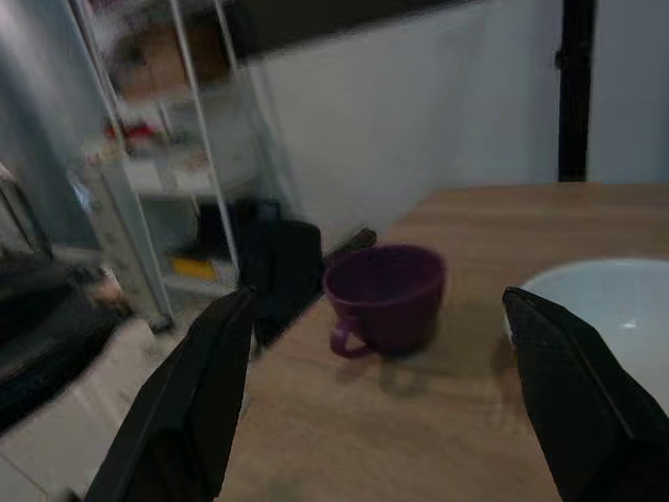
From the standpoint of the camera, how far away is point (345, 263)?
33.9 centimetres

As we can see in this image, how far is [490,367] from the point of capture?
279 millimetres

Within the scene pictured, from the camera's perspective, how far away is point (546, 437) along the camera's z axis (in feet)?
0.285

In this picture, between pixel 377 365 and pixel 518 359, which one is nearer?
pixel 518 359

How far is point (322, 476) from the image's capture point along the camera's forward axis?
22.1 centimetres

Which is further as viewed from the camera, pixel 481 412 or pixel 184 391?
pixel 481 412

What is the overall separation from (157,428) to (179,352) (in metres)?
0.016

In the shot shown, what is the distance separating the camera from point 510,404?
249mm

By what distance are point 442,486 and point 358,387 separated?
0.088 metres

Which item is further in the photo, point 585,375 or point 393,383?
point 393,383

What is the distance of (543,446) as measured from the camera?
0.289 feet

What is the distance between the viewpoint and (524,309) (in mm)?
98

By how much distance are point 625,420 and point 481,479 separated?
0.538ft

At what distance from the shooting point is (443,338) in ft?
1.015

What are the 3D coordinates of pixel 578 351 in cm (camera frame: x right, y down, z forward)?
(4.3, 1.9, 7.6)

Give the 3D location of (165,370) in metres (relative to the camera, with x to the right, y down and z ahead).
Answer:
(-0.030, 0.022, 0.074)

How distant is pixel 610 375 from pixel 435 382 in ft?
0.696
